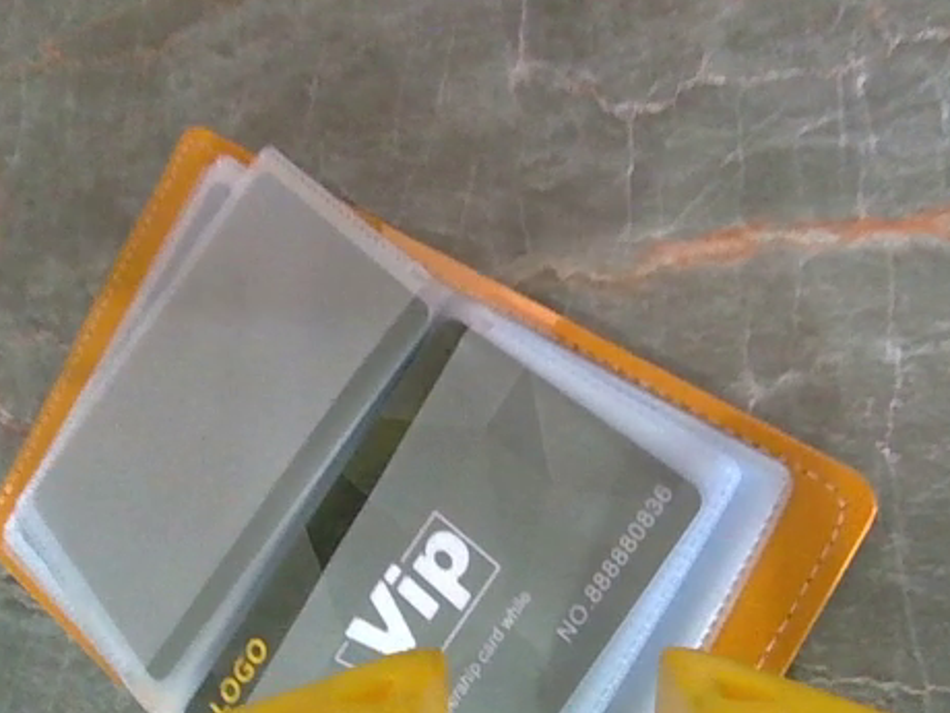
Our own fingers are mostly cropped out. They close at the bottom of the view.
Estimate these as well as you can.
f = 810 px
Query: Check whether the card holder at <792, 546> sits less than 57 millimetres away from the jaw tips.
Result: Yes
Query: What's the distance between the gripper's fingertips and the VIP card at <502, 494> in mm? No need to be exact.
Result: Around 40 millimetres
